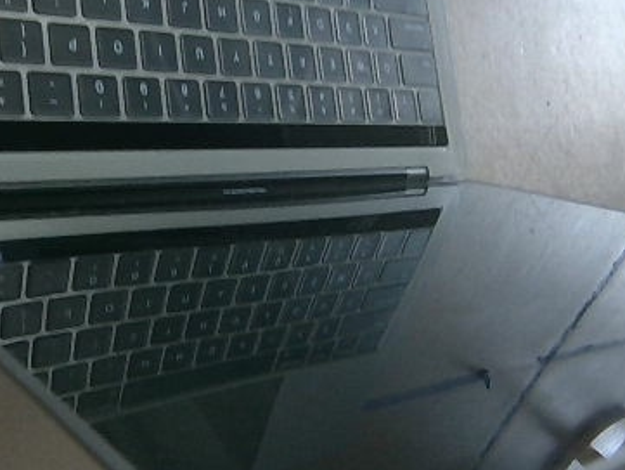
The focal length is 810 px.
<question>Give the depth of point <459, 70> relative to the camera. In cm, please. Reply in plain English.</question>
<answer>The estimated depth of point <459, 70> from the camera is 45.7 centimetres.</answer>
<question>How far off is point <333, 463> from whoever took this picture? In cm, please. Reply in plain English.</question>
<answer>The estimated depth of point <333, 463> from the camera is 12.3 centimetres.</answer>
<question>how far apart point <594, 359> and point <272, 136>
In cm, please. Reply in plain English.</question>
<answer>The real-world distance between point <594, 359> and point <272, 136> is approximately 19.6 centimetres.</answer>
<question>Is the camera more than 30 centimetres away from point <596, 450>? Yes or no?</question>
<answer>no</answer>
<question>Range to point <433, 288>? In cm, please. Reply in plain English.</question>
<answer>The camera sees point <433, 288> at a depth of 22.6 centimetres.</answer>
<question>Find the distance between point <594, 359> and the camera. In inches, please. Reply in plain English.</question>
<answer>Measured from the camera, point <594, 359> is 7.2 inches away.</answer>
